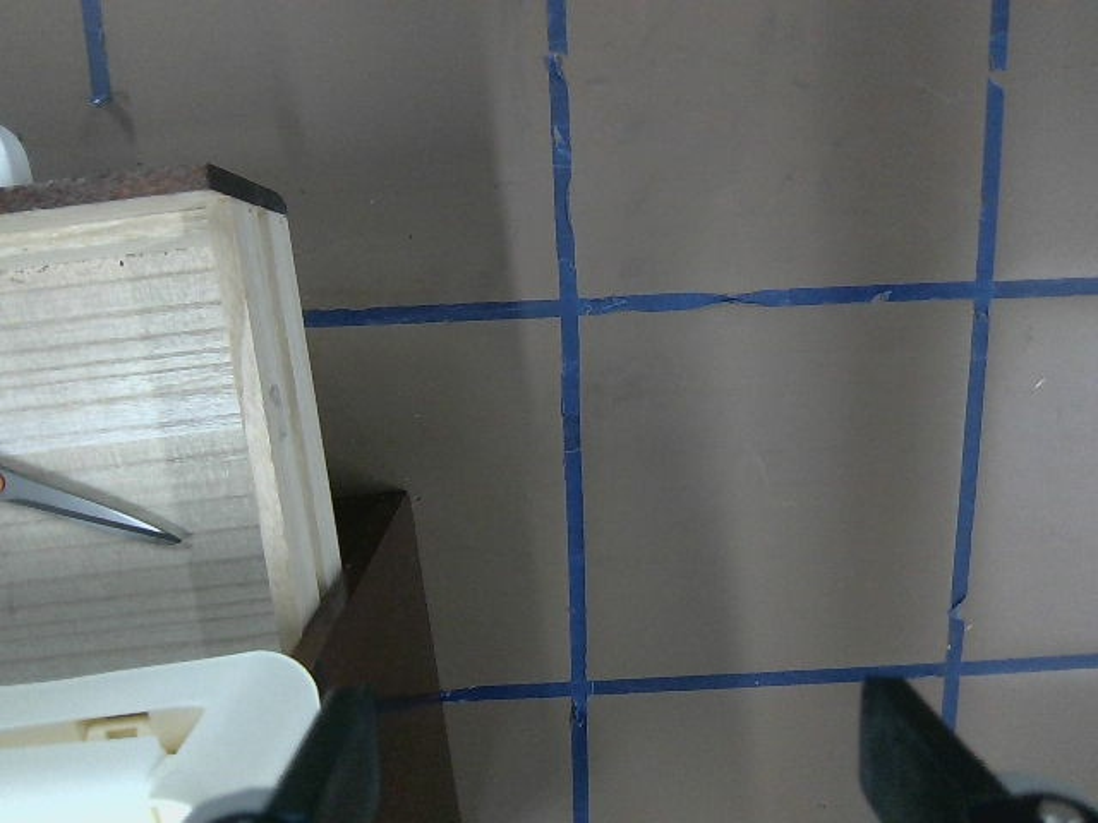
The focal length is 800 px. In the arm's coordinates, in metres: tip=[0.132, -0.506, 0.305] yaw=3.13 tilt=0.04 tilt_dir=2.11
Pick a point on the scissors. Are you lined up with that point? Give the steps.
Scissors: pixel (21, 489)
Going straight down, the gripper lands at: (562, 432)
Offset right in the picture ≈ -0.236 m
Offset up in the picture ≈ 0.003 m
Picture right, in the arm's axes = (cos(yaw), sin(yaw)) = (cos(3.13), sin(3.13)) = (-1.000, 0.012)
Picture up, in the arm's axes = (-sin(yaw), cos(yaw)) = (-0.012, -1.000)
Move = offset right × picture right + offset up × picture up = -0.236 × (-1.000, 0.012) + 0.003 × (-0.012, -1.000) = (0.236, -0.006) m
New position = tip + move = (0.132, -0.506) + (0.236, -0.006) = (0.368, -0.512) m
Distance to move = √(0.236² + (-0.006)²) = 0.236 m
Lined up (within 0.02 m)? 0.236 ≥ 0.02, so no
